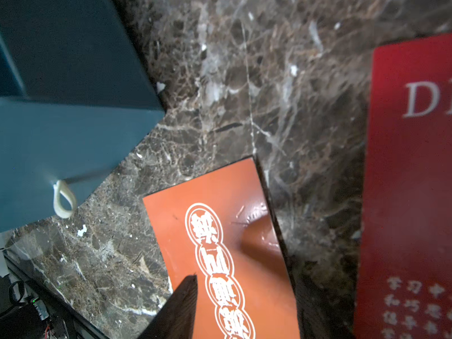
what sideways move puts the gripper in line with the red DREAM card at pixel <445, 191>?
Roughly 0.07 m to the right.
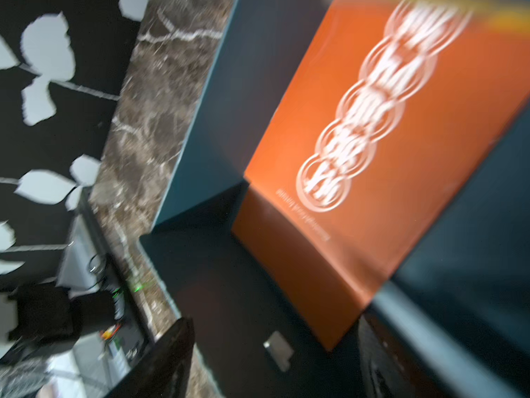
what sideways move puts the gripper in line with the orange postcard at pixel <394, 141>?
Roughly 0.08 m to the right.
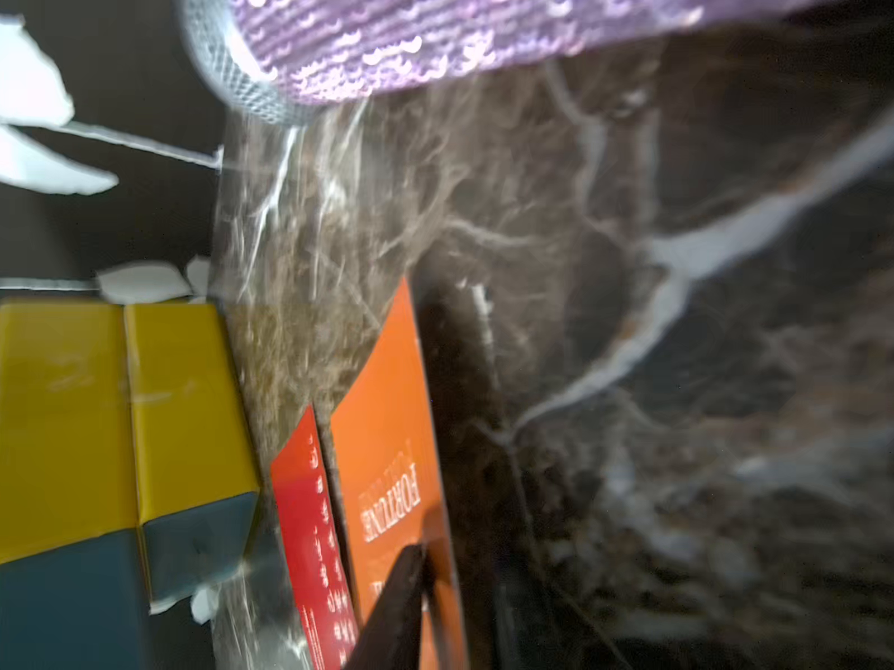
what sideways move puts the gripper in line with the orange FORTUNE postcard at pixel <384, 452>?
Roughly 0.02 m to the left.
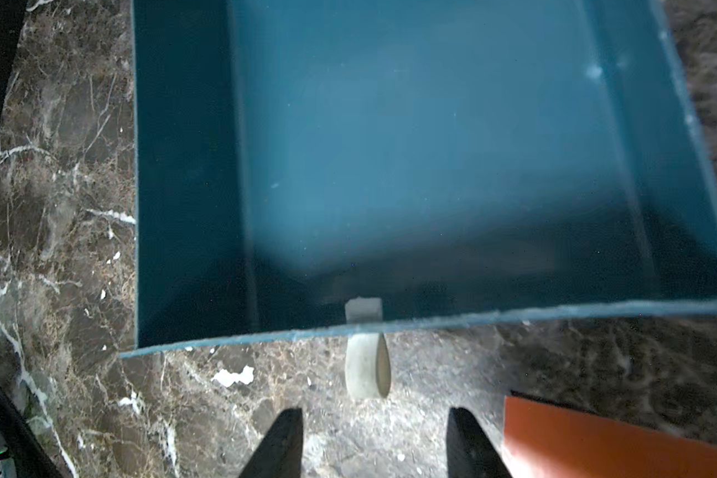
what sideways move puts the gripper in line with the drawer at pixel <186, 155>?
Roughly 0.09 m to the left.
